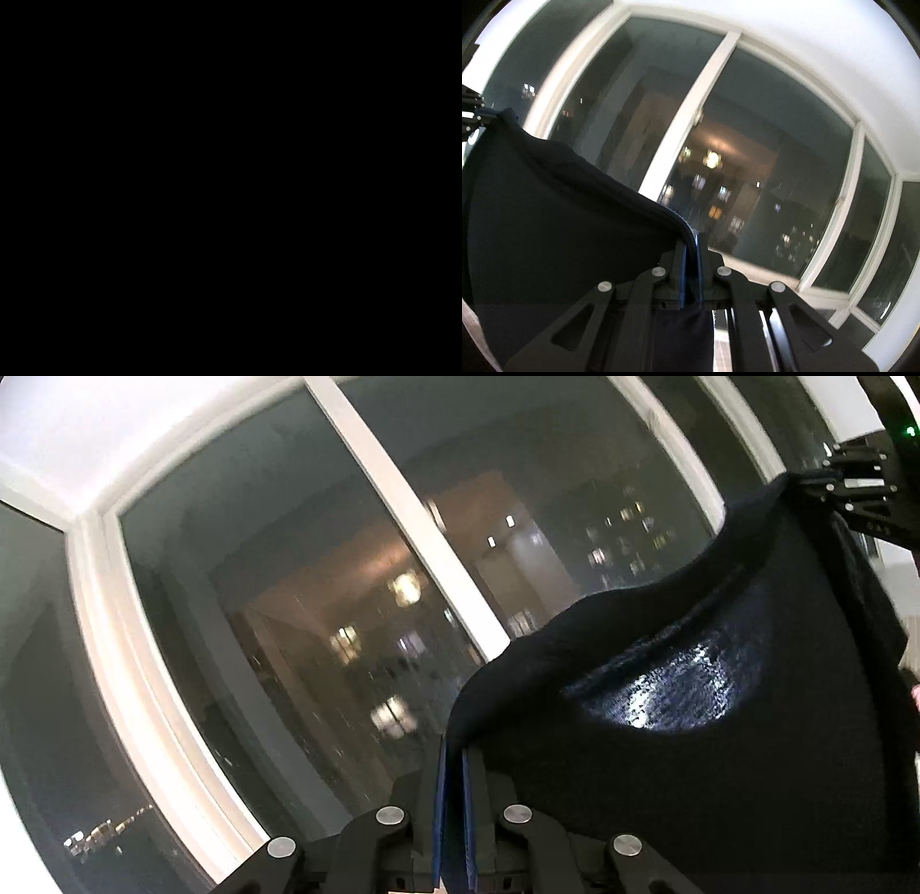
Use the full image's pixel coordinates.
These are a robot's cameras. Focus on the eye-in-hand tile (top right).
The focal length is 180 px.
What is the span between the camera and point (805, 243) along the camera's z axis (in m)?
0.562

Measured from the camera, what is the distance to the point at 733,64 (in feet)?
1.548

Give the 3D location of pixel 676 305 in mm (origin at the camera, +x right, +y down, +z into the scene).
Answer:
(-7, 49, 65)

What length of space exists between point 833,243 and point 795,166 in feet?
1.143

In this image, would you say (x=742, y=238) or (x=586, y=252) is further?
(x=742, y=238)

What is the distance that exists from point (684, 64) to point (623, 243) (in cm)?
60.1

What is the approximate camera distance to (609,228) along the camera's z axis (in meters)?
0.120

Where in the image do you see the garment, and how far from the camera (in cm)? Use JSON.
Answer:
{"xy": [562, 214], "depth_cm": 11.8}

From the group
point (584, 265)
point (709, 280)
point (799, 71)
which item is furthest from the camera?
point (799, 71)

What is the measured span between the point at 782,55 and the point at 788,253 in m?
0.760

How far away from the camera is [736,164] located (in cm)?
54.2

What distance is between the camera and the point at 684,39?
1.551 feet

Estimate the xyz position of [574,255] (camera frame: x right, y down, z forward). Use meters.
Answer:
(-0.094, 0.052, 0.113)

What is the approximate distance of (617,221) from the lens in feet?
0.400

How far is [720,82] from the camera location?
0.484 metres

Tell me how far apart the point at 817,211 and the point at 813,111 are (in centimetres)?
37.6

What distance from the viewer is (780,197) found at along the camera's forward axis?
0.562 m

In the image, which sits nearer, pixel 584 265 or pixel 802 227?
pixel 584 265
